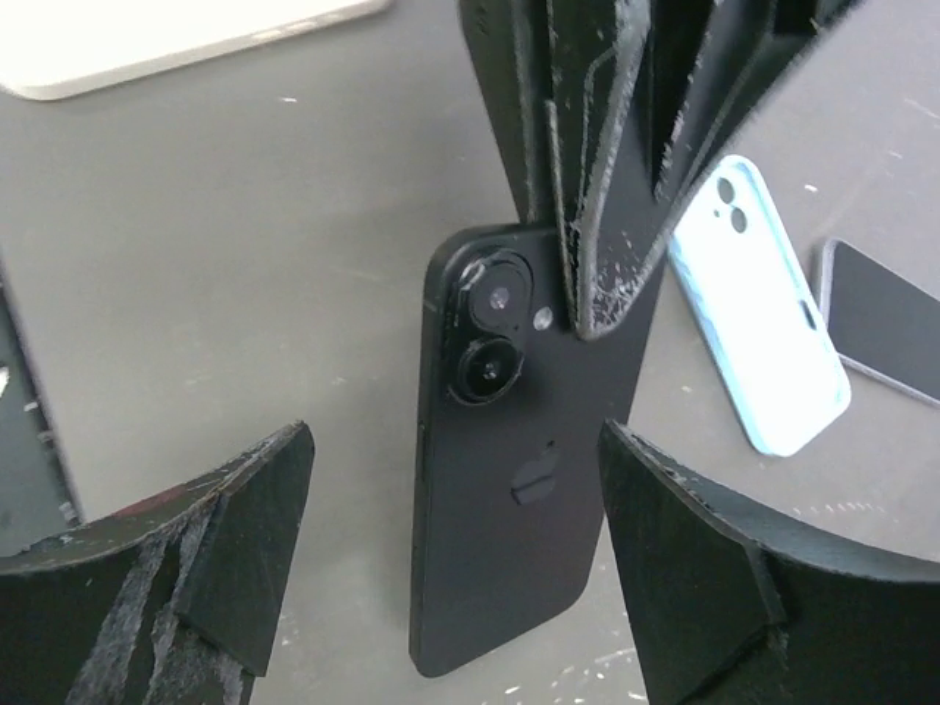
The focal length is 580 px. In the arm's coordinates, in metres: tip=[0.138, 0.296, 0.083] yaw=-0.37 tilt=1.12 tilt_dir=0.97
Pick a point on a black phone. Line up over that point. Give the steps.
Black phone: at (883, 322)
Spot straight below the gripper: (455, 435)
Gap right in the picture ≈ 0.316 m
Gap up in the picture ≈ 0.082 m
Picture right, in the arm's axes = (cos(yaw), sin(yaw)) = (cos(-0.37), sin(-0.37)) = (0.932, -0.362)
Picture up, in the arm's axes = (-sin(yaw), cos(yaw)) = (0.362, 0.932)
Move = gap right × picture right + gap up × picture up = 0.316 × (0.932, -0.362) + 0.082 × (0.362, 0.932) = (0.324, -0.038) m
Goal = tip + move = (0.138, 0.296) + (0.324, -0.038) = (0.462, 0.258) m
Distance to move = √(0.324² + (-0.038)²) = 0.326 m
Already lined up (within 0.02 m)? 0.326 ≥ 0.02, so no
